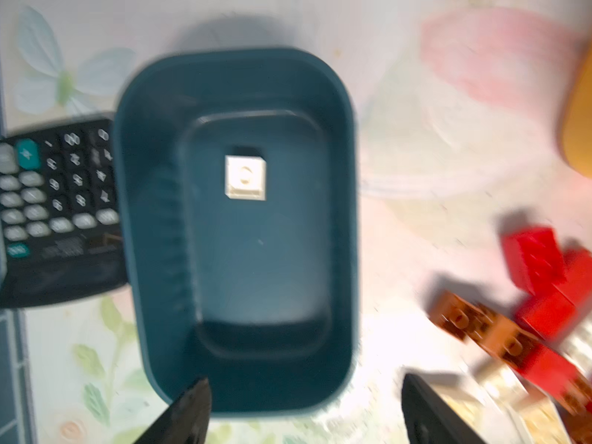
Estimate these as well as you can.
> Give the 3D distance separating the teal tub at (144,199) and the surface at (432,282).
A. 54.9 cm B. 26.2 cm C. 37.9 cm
B.
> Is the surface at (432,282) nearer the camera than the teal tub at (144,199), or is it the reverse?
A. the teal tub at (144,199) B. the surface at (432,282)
A.
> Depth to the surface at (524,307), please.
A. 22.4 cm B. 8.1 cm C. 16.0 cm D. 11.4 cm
A.
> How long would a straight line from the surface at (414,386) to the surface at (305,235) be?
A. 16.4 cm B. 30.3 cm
A.
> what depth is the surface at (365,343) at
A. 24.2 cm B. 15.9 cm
A.
